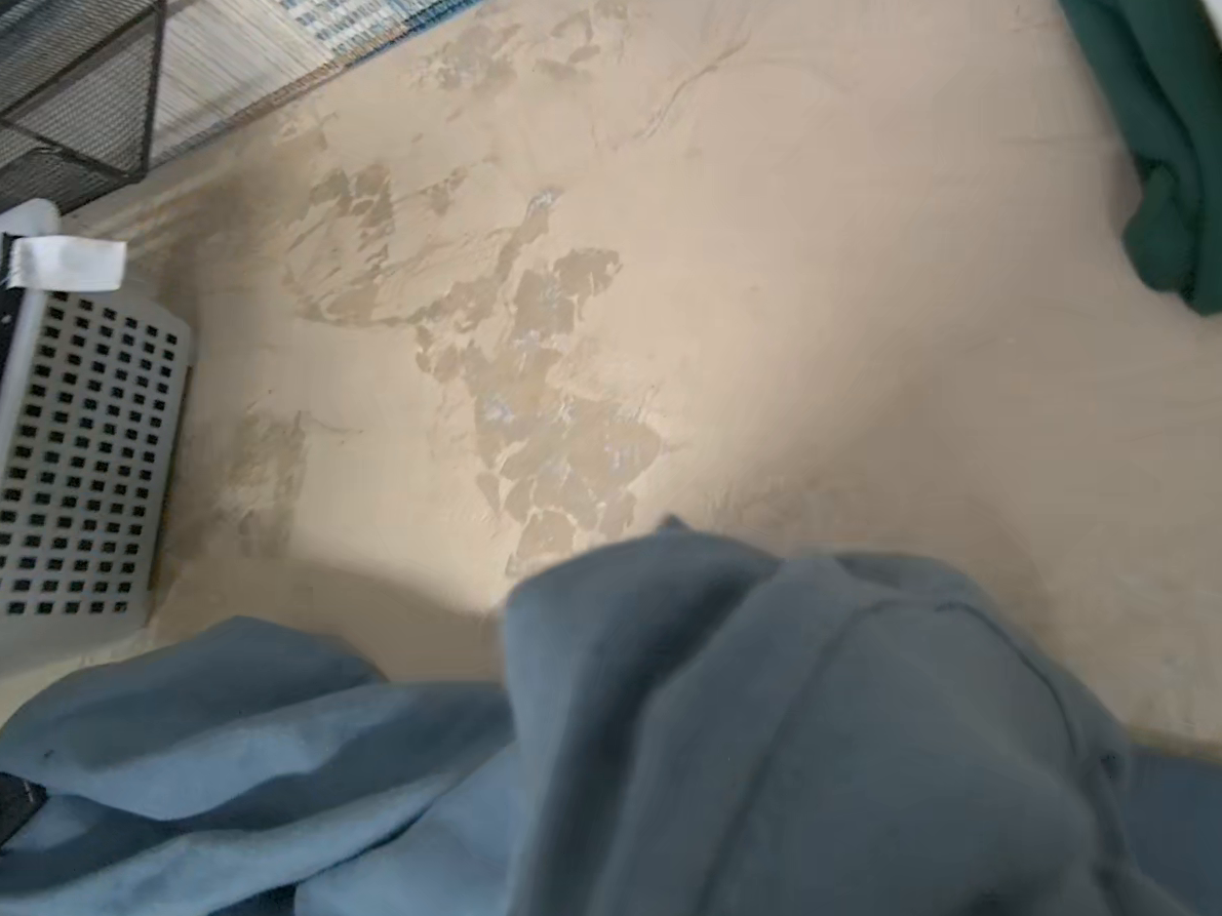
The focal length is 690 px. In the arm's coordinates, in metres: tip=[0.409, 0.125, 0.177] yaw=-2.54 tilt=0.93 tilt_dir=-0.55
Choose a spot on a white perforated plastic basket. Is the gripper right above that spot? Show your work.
White perforated plastic basket: at (50, 580)
Where the gripper would land: (886, 700)
Offset right in the image ≈ -0.420 m
Offset up in the image ≈ 0.052 m
Image right, in the arm's axes = (cos(yaw), sin(yaw)) = (cos(-2.54), sin(-2.54)) = (-0.824, -0.566)
Image up, in the arm's axes = (-sin(yaw), cos(yaw)) = (0.566, -0.824)
Move = offset right × image right + offset up × image up = -0.420 × (-0.824, -0.566) + 0.052 × (0.566, -0.824) = (0.376, 0.195) m
Target = tip + move = (0.409, 0.125) + (0.376, 0.195) = (0.785, 0.320) m
Length of the move = √(0.376² + 0.195²) = 0.424 m
Lined up (within 0.02 m)? 0.424 ≥ 0.02, so no
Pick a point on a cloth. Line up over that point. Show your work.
Cloth: at (1199, 238)
Where the gripper would land: (886, 700)
Offset right in the image ≈ 0.106 m
Offset up in the image ≈ 0.115 m
Image right, in the arm's axes = (cos(yaw), sin(yaw)) = (cos(-2.54), sin(-2.54)) = (-0.824, -0.566)
Image up, in the arm's axes = (-sin(yaw), cos(yaw)) = (0.566, -0.824)
Move = offset right × image right + offset up × image up = 0.106 × (-0.824, -0.566) + 0.115 × (0.566, -0.824) = (-0.022, -0.155) m
Target = tip + move = (0.409, 0.125) + (-0.022, -0.155) = (0.387, -0.030) m
Length of the move = √((-0.022)² + (-0.155)²) = 0.157 m
Lined up already (within 0.02 m)? 0.157 ≥ 0.02, so no
